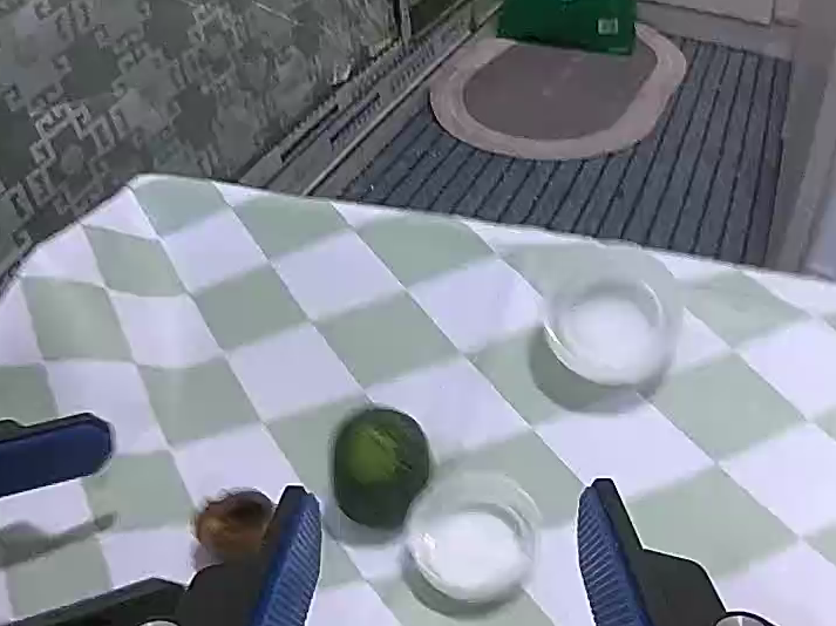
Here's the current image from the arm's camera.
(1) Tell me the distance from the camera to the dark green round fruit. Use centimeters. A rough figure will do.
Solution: 17 cm, roughly.
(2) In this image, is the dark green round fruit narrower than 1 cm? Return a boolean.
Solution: false
